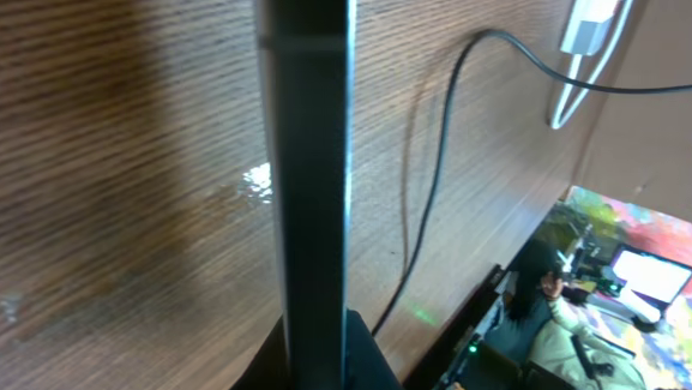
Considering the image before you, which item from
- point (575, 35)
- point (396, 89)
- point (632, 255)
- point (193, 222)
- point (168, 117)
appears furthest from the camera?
point (632, 255)

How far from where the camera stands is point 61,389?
0.117 meters

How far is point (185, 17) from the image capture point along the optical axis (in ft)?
0.329

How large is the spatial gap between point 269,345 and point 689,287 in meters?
2.748

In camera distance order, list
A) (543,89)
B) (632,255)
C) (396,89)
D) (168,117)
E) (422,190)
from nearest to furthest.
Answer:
(168,117), (396,89), (422,190), (543,89), (632,255)

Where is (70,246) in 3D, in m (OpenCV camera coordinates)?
(-0.074, 0.014, 0.102)

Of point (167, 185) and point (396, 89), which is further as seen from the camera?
point (396, 89)

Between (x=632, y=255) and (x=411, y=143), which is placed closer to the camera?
(x=411, y=143)

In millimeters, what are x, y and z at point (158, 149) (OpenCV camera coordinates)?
(-54, -13, 110)

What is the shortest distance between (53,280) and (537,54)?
0.360 metres

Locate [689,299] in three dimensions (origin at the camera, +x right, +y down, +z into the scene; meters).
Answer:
(1.823, 0.555, 2.110)

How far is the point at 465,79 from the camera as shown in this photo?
24.4 cm

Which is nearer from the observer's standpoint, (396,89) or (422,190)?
(396,89)

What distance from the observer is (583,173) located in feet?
2.678

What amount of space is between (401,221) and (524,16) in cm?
16.9

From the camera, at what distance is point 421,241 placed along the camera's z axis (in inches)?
11.50

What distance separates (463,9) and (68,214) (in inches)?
7.94

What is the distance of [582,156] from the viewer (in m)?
0.793

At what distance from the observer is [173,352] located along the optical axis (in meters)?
0.147

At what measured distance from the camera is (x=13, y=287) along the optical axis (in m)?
0.095

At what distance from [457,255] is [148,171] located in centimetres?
33.6

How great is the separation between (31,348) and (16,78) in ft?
0.244

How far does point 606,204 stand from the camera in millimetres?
2145
